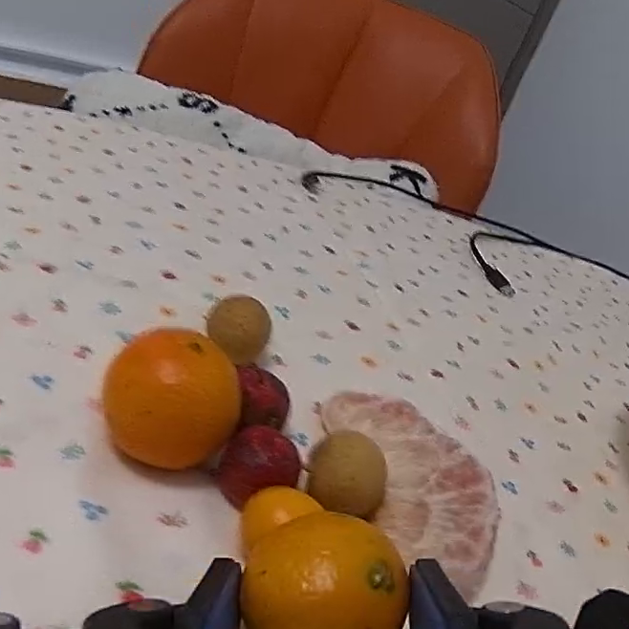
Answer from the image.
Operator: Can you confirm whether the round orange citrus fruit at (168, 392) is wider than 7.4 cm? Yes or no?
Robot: No.
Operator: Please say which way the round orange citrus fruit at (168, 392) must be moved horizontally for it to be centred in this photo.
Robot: Right.
